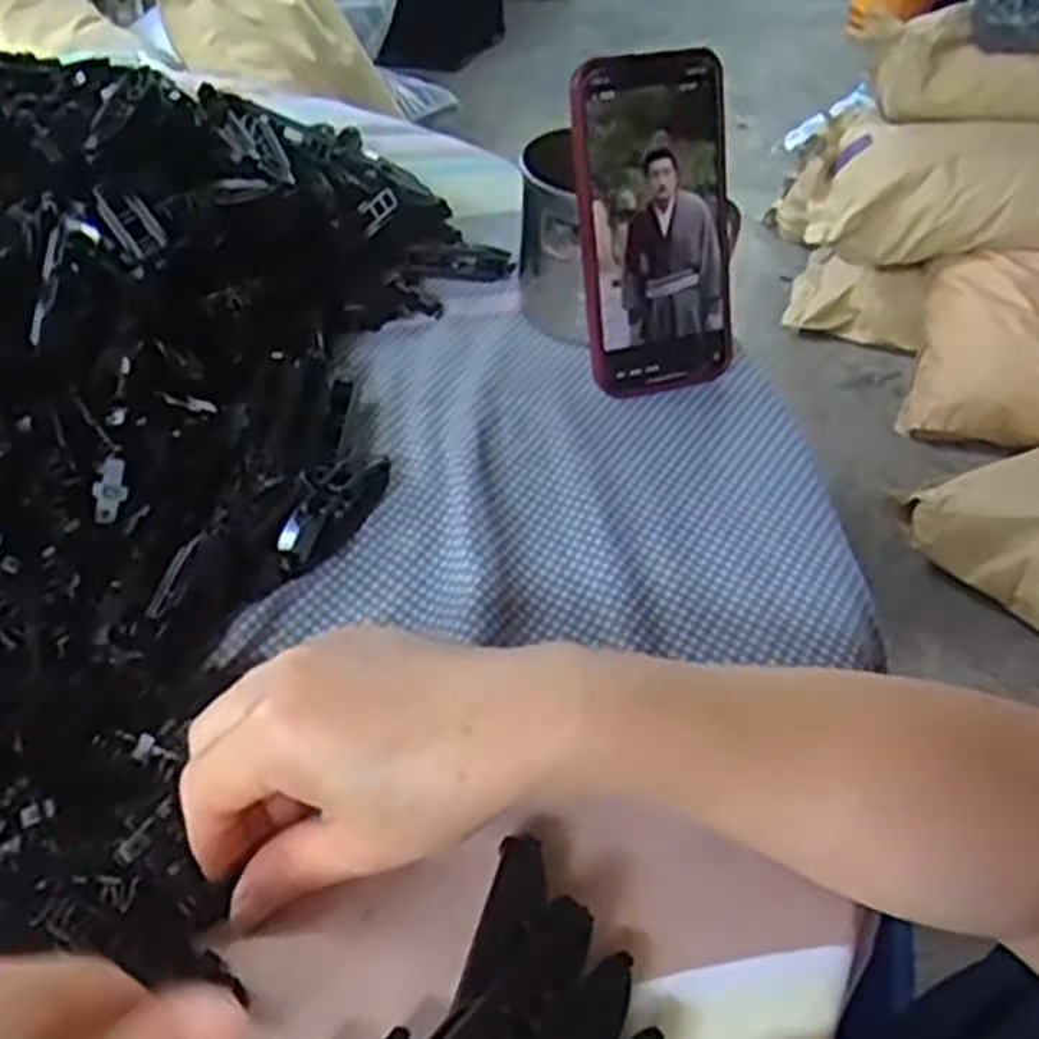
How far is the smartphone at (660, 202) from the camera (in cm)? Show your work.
Edges: (645, 53), (662, 390)
Real size across the view ~ 16.3 cm
Apparent size = sqrt((662 - 645)**2 + (390 - 53)**2) = 337 px
Focal length ~ 1050 px
Depth = focal length * real size / apparent size = 1050 * 16.3 / 337 = 50.8 cm
